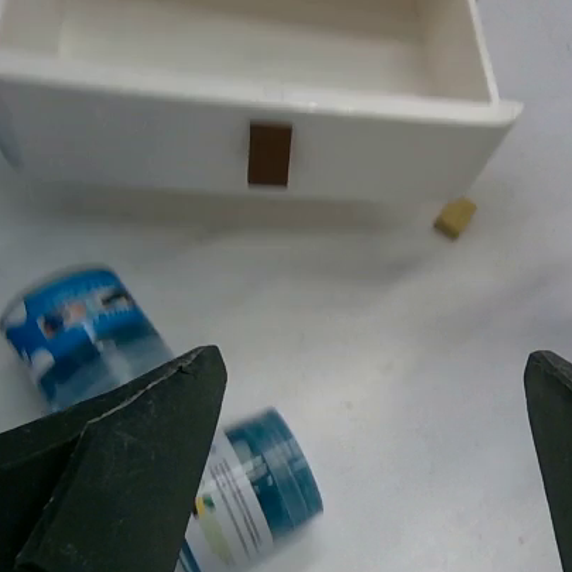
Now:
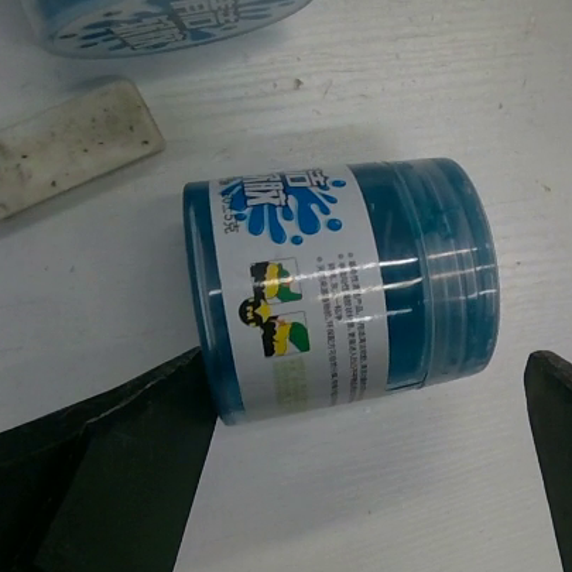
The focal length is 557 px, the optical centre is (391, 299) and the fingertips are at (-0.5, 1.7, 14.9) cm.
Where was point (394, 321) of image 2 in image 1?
[258, 491]
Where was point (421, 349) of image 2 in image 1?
[280, 502]
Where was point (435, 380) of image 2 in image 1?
[297, 520]
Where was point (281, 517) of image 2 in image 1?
out of view
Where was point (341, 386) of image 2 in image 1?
[245, 535]
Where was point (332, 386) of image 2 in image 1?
[240, 536]
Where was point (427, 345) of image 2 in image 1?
[281, 499]
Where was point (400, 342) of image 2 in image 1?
[265, 501]
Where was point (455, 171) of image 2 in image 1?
[271, 412]
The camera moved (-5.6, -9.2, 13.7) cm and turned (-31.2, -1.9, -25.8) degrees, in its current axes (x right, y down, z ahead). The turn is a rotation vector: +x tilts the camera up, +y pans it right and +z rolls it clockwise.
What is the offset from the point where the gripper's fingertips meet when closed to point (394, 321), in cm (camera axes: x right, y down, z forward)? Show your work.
Match in image 1: (258, 491)
Lens distortion: small
Corrected for the turn = (258, 491) rotated by (31.2, 1.9, 25.8) degrees = (277, 116)
Parallax in y = 116 - 321 = -205 px
Pixels from centre = 116 - 299 = -183 px
Depth = (focal length * move down - pixels from centre * move ahead) / parallax = (557 * (-9.2) - (-183) * 13.7) / (-205) = (-5124.4 - (-2507.1)) / (-205) = -2617.3 / (-205) = 12.8 cm
Right of the camera = (x - centre x) * depth / focal length = (394 - 391) * 12.8 / 557 = 0.1 cm
Down from the camera = (y - centre y) * depth / focal length = (321 - 299) * 12.8 / 557 = 0.5 cm
Offset = (right, down, depth) - fingertips = (0.1, 0.5, 12.8) - (-0.5, 1.7, 14.9) = (0.6, -1.2, -2.1) cm
Would closing now pinch that exact spot? no
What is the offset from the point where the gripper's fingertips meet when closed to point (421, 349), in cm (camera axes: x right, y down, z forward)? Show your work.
Match in image 1: (280, 502)
Lens distortion: small
Corrected for the turn = (280, 502) rotated by (31.2, 1.9, 25.8) degrees = (294, 136)
Parallax in y = 136 - 349 = -213 px
Pixels from centre = 136 - 299 = -163 px
Depth = (focal length * move down - pixels from centre * move ahead) / parallax = (557 * (-9.2) - (-163) * 13.7) / (-213) = (-5124.4 - (-2233.1)) / (-213) = -2891.3 / (-213) = 13.6 cm
Right of the camera = (x - centre x) * depth / focal length = (421 - 391) * 13.6 / 557 = 0.7 cm
Down from the camera = (y - centre y) * depth / focal length = (349 - 299) * 13.6 / 557 = 1.2 cm
Offset = (right, down, depth) - fingertips = (0.7, 1.2, 13.6) - (-0.5, 1.7, 14.9) = (1.2, -0.5, -1.3) cm
Would closing now pinch that exact spot? maybe
